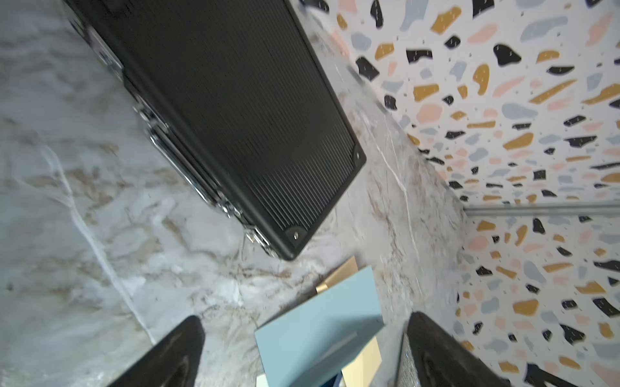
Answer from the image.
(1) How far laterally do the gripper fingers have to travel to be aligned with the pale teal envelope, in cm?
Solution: 1.4 to the right
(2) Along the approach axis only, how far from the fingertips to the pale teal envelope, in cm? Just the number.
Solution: 15.5
